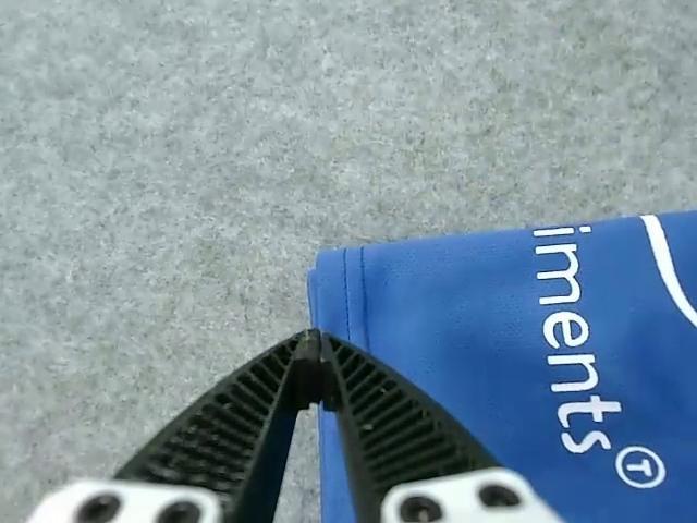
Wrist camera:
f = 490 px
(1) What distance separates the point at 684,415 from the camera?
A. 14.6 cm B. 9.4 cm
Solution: A
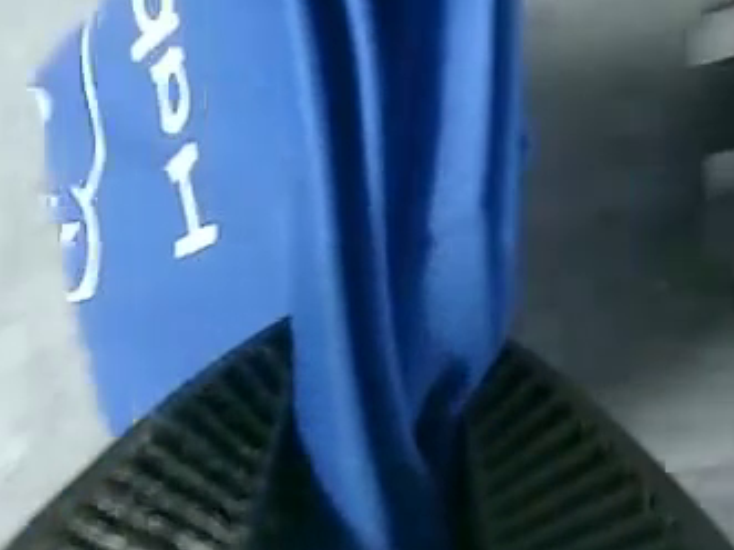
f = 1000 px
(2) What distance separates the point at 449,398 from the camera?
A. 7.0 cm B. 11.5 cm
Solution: B
